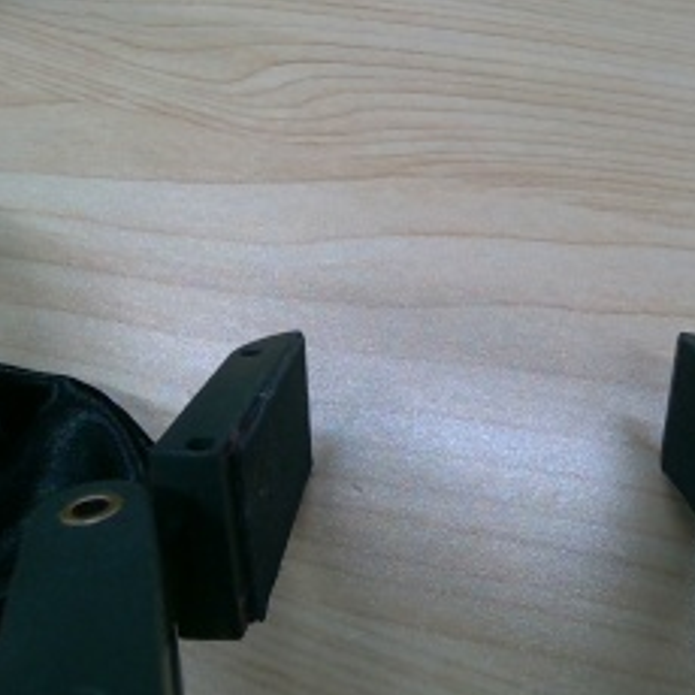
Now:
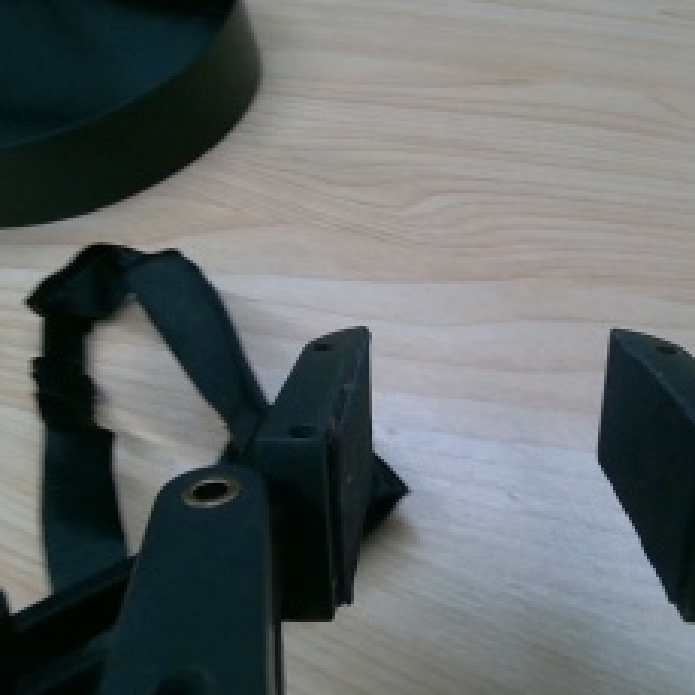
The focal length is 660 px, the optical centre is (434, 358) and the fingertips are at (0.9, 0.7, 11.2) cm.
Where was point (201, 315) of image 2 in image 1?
out of view
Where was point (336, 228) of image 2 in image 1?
[139, 108]
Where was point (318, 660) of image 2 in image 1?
out of view
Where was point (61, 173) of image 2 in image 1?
out of view
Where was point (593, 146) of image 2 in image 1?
[493, 4]
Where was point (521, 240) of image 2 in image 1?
[391, 126]
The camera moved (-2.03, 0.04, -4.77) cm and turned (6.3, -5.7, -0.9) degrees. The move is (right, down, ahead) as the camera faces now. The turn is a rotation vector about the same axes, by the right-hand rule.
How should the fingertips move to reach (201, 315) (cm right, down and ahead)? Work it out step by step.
Same point in image 1: out of view, so can't triangulate
Estimated depth ≈ 14.7 cm
Right of the camera = (x − centre x) × depth ÷ focal length = (201 − 434) × 14.7 ÷ 660 = -5.2 cm
Down from the camera = (y − centre y) × depth ÷ focal length = (315 − 358) × 14.7 ÷ 660 = -1.0 cm
From the fingertips = (right, down, depth) − fingertips = (-5.2, -1.0, 14.7) − (0.9, 0.7, 11.2) = (-6.1, -1.7, 3.5) cm
Between the fingers? no
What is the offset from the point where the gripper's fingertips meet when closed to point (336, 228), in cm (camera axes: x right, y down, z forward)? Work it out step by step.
Same point in image 1: (139, 108)
Lens distortion: small
With the camera's turn undone = (139, 108) rotated by (-6.3, 5.7, 0.9) degrees = (226, 192)
Shift in x = 226 − 336 = -110 px
Pixels from centre = 226 − 434 = -208 px
Depth = (focal length × move right − pixels from centre × move ahead) ÷ shift = (660 × (-2.03) − (-208) × (-4.77)) ÷ (-110) = (-1339.8 − 992.16) ÷ (-110) = -2331.96 ÷ (-110) = 21.2 cm
Right of the camera = (x − centre x) × depth ÷ focal length = (336 − 434) × 21.2 ÷ 660 = -3.1 cm
Down from the camera = (y − centre y) × depth ÷ focal length = (228 − 358) × 21.2 ÷ 660 = -4.2 cm
From the fingertips = (right, down, depth) − fingertips = (-3.1, -4.2, 21.2) − (0.9, 0.7, 11.2) = (-4.0, -4.9, 10.0) cm
Between the fingers? no
